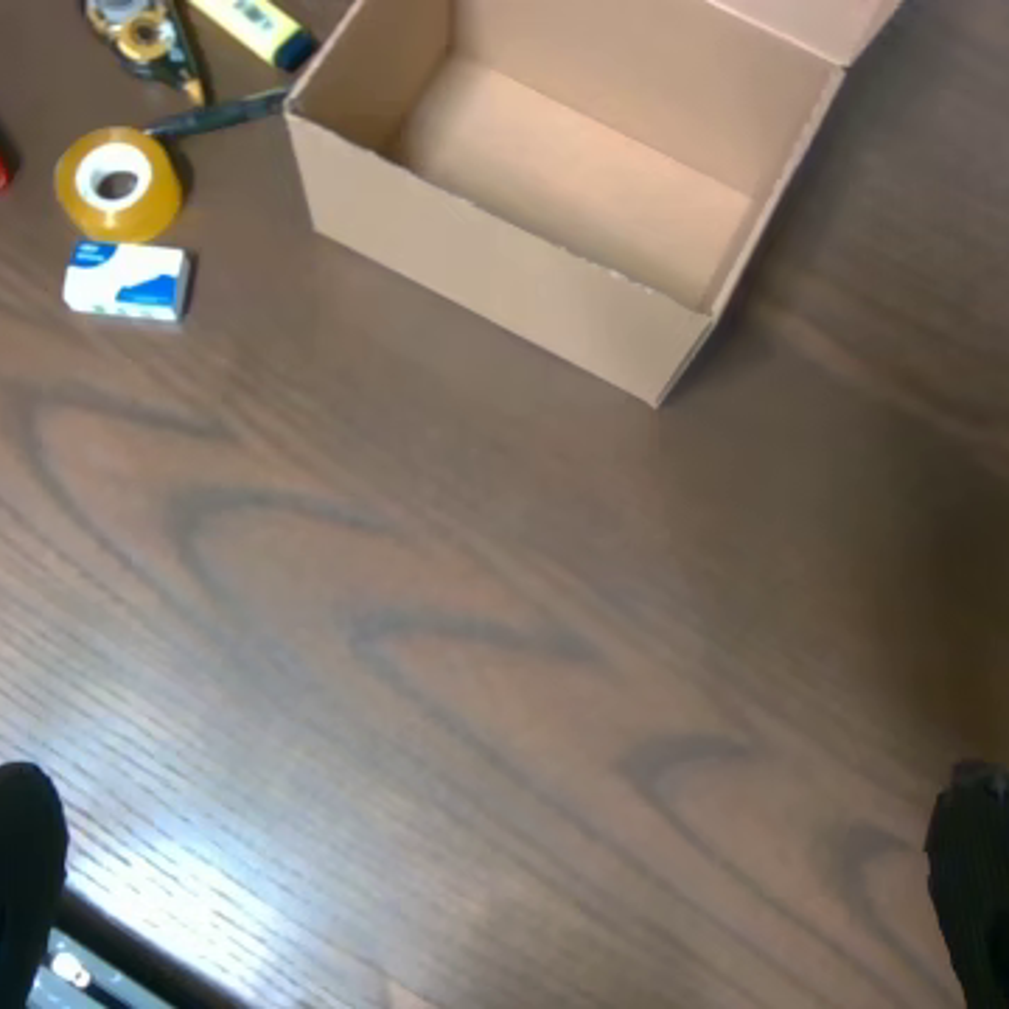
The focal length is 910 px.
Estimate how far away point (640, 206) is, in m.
0.464
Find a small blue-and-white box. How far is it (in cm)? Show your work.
Position in the image: (127, 278)
Endpoints: (68, 274), (185, 286)
Apparent size = √((185 − 68)² + (286 − 274)²) = 118 px
Actual size ≈ 5.6 cm
Depth = focal length × actual size ÷ apparent size = 910 × 5.6 ÷ 118 = 43.2 cm
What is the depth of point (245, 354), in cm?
43.7
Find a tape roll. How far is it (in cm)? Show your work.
Position in the image: (119, 194)
Endpoints: (93, 132), (142, 242)
Apparent size = √((142 − 93)² + (242 − 132)²) = 120 px
Actual size ≈ 5.9 cm
Depth = focal length × actual size ÷ apparent size = 910 × 5.9 ÷ 120 = 44.7 cm
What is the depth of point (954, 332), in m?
0.457
